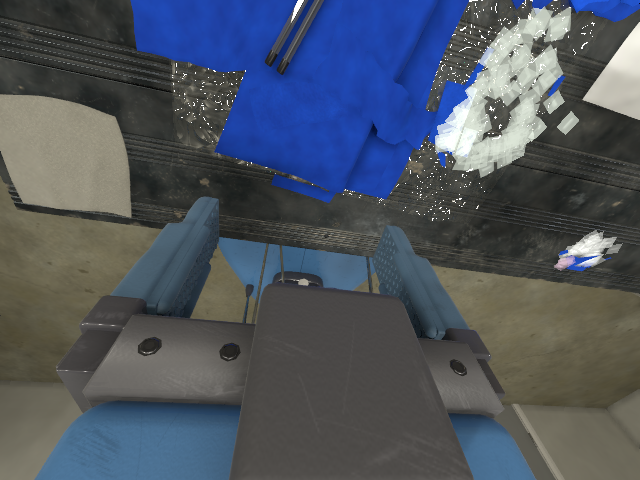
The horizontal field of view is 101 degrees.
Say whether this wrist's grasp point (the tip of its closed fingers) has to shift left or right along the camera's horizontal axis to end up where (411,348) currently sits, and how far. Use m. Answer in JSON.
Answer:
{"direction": "right", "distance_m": 0.027}

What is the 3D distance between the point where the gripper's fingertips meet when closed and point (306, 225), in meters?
0.250

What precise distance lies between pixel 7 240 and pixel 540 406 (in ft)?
11.846

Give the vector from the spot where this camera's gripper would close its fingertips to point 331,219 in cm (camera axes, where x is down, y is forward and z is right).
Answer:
(-2.7, 24.6, 2.8)

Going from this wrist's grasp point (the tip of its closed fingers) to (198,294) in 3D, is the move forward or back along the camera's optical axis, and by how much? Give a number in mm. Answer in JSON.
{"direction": "back", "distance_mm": 40}

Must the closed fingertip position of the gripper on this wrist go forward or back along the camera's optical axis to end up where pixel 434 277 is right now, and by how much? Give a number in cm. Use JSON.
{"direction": "back", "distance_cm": 3.5}

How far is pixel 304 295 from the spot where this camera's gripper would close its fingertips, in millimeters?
106

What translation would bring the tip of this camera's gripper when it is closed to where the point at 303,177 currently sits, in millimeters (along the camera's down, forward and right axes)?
(-81, 204, -12)

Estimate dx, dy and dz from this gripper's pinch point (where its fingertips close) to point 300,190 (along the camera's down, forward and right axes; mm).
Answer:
(-65, 216, -17)

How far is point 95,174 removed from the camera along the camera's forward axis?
345 mm

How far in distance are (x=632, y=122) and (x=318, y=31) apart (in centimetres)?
41.6

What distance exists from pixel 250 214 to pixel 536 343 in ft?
6.913

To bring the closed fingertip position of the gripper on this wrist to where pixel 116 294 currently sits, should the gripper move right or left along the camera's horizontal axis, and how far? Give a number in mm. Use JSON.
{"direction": "left", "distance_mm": 52}

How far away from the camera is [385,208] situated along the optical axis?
1.305ft

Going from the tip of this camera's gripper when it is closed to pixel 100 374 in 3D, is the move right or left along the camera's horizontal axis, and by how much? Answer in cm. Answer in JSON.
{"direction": "left", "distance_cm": 3.4}

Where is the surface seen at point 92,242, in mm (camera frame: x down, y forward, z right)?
(10, 1104, -944)

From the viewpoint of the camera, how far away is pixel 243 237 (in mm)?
414

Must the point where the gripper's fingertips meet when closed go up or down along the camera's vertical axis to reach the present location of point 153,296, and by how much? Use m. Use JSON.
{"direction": "down", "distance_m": 0.022}

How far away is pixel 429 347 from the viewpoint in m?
0.077

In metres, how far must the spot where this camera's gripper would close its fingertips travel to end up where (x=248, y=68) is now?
0.233
